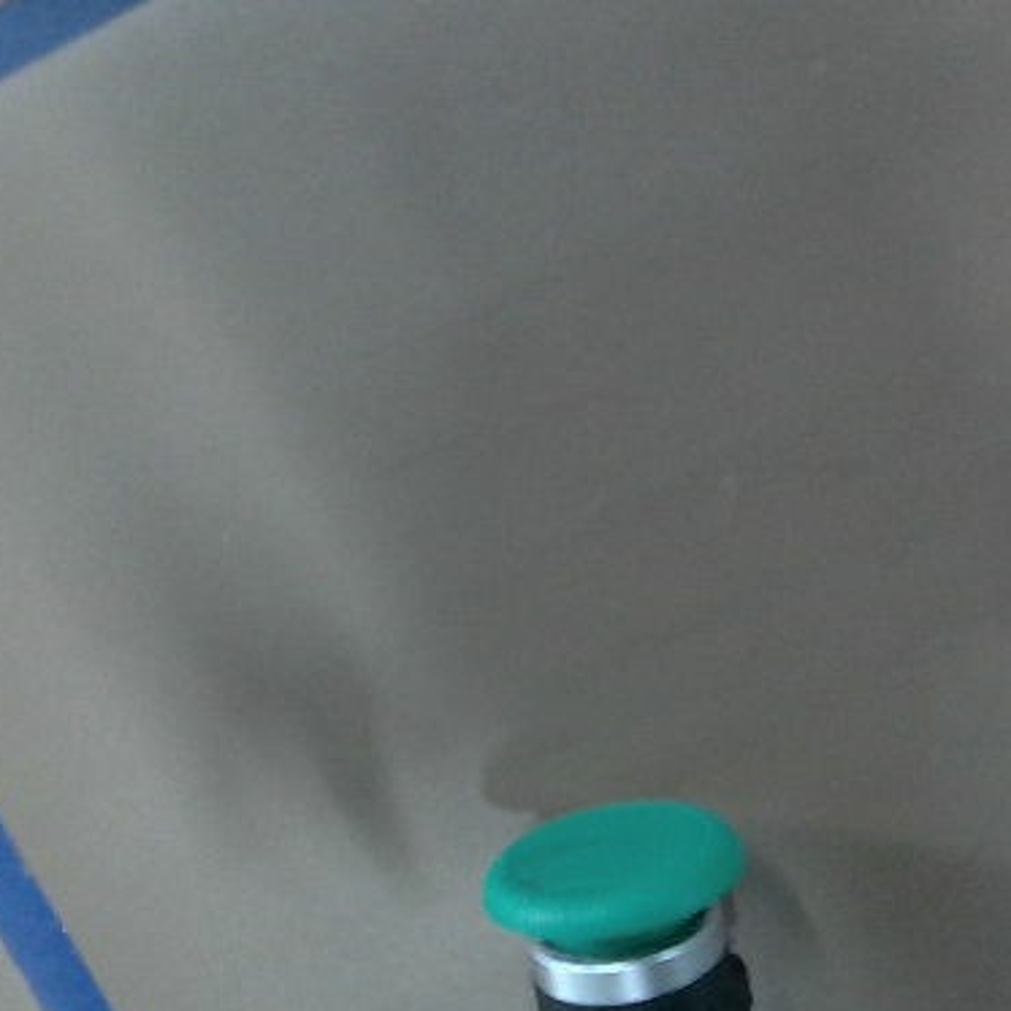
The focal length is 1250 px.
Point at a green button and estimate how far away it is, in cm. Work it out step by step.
Position in the image: (611, 879)
Edges: (483, 902), (743, 859)
Size in the image = √((743 − 483)² + (902 − 859)²) = 264 px
Actual size ≈ 3.7 cm
Distance from the camera = focal length × actual size / size in the image = 1250 × 3.7 / 264 = 17.5 cm
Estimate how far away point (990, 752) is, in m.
0.206
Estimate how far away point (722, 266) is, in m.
0.197
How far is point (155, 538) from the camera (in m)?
0.198
